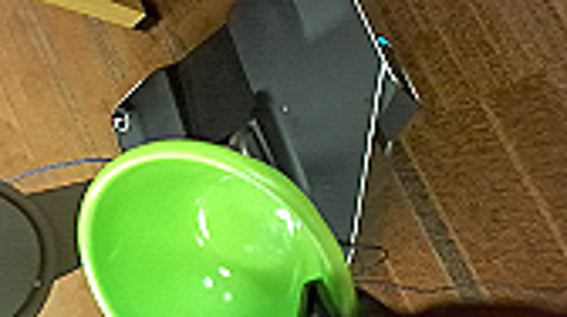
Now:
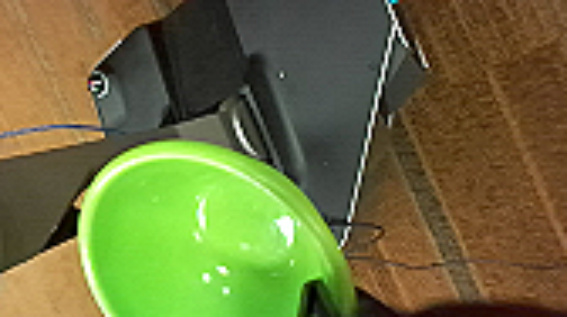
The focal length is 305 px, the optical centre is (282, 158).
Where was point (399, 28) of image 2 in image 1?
[389, 68]
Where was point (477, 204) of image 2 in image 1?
[483, 226]
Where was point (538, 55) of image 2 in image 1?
[526, 84]
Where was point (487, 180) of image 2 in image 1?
[490, 203]
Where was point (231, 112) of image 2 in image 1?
[240, 145]
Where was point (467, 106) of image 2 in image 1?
[464, 132]
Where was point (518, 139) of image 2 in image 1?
[516, 163]
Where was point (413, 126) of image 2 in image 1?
[414, 152]
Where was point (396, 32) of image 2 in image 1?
[386, 71]
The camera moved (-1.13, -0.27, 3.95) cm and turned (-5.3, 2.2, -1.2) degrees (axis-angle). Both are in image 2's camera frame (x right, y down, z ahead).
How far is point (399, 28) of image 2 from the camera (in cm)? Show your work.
In image 1: (389, 68)
Lens distortion: small
Corrected for the turn = (389, 68) rotated by (5.3, -2.2, 1.2) degrees = (381, 40)
Parallax in x = 381 - 399 = -18 px
Pixels from centre = 381 - 282 = 99 px
Depth = (focal length * move right - pixels from centre * move ahead) / parallax = (305 * (-1.13) - 99 * 3.95) / (-18) = (-344.65 - 391.05) / (-18) = -735.7 / (-18) = 40.9 cm
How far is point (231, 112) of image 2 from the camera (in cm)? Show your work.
In image 1: (240, 145)
Lens distortion: small
Corrected for the turn = (240, 145) rotated by (5.3, -2.2, 1.2) degrees = (228, 115)
Parallax in x = 228 - 231 = -3 px, too small to triangulate
Depth ≈ 43.3 cm
